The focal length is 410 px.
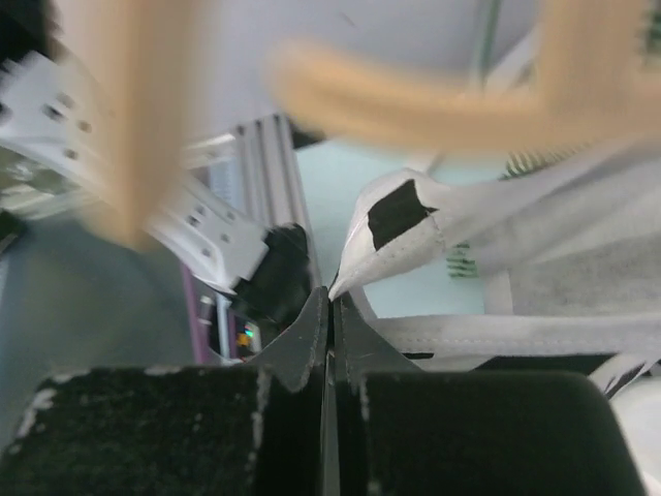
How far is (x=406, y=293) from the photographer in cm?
45.7

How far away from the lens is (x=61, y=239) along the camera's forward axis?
0.61 meters

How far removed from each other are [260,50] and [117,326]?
0.41 meters

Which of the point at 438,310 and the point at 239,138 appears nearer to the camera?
the point at 438,310

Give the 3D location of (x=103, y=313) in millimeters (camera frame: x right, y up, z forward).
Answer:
(-307, -84, 532)

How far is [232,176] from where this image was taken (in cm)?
58.8

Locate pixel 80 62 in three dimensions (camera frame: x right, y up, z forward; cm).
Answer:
(-14.8, 10.9, 23.2)

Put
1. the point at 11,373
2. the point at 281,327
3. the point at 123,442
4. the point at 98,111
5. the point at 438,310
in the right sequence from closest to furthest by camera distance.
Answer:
the point at 123,442 < the point at 98,111 < the point at 281,327 < the point at 438,310 < the point at 11,373

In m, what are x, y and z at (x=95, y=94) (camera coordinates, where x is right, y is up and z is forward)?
(-0.144, 0.093, 0.239)

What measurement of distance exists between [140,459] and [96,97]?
26.9 cm

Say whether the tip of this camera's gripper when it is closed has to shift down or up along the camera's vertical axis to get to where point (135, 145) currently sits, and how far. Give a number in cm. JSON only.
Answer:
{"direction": "up", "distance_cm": 8.3}

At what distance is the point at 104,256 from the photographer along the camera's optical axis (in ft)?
1.88

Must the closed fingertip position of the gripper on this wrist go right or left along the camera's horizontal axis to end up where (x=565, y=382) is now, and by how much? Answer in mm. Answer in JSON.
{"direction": "right", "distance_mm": 21}

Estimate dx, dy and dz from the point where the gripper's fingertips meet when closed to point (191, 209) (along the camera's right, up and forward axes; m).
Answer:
(-0.104, 0.047, 0.147)

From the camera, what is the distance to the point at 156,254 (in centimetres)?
55.7

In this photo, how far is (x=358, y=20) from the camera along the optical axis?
20.30 inches

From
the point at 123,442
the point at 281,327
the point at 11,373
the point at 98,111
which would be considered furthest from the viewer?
the point at 11,373

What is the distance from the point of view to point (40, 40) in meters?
0.22

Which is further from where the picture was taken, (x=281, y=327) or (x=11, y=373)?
(x=11, y=373)

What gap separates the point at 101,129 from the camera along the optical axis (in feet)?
0.80

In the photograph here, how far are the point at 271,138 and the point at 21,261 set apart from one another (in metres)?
0.42

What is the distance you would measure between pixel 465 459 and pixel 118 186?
0.905ft

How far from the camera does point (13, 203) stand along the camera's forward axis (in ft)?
2.15

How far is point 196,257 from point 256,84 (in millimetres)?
359

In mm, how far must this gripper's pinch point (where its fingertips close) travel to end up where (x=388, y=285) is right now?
321

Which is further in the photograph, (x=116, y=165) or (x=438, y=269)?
(x=438, y=269)
